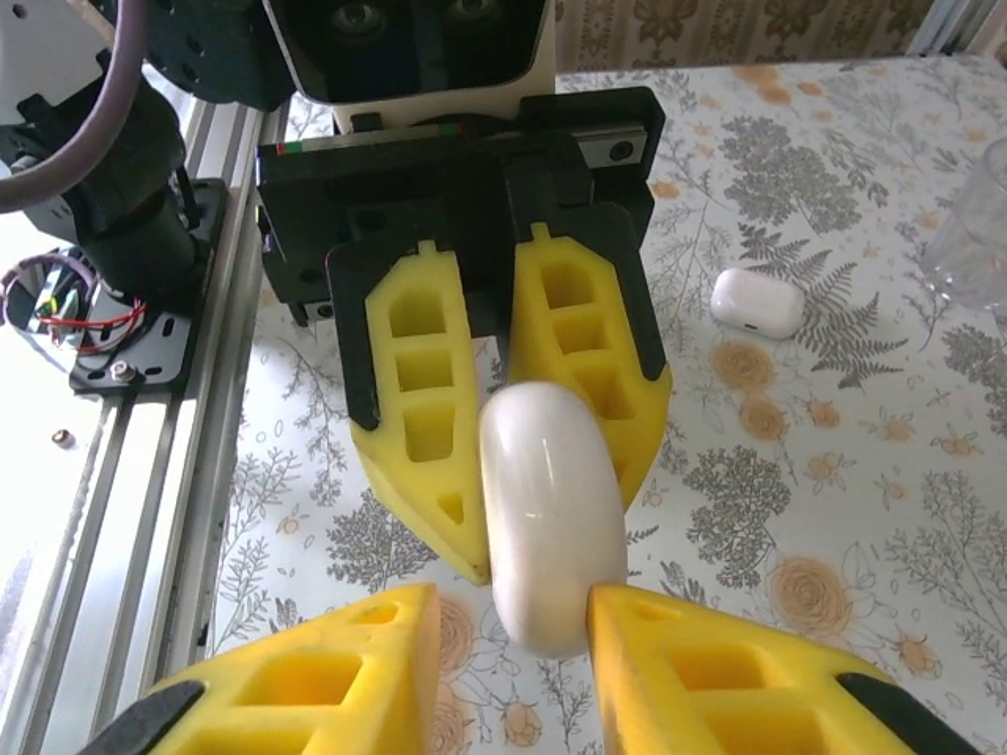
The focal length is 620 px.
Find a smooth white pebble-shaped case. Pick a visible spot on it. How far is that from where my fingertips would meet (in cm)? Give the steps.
Where the fingertips would meet: pixel (515, 611), depth ≈ 9.3 cm
Smooth white pebble-shaped case: pixel (551, 486), depth ≈ 9.2 cm
Forward = object depth - fingertip depth = 9.2 - 9.3 = -0.1 cm
Right of the fingertips ≈ 0.5 cm
Down from the fingertips ≈ -1.9 cm
Total distance = √(forward² + right² + down²) = √((-0.1)² + 0.5² + (-1.9)²) = 2.0 cm
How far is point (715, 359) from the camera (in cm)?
40.4
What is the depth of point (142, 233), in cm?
38.1
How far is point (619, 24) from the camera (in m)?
0.642
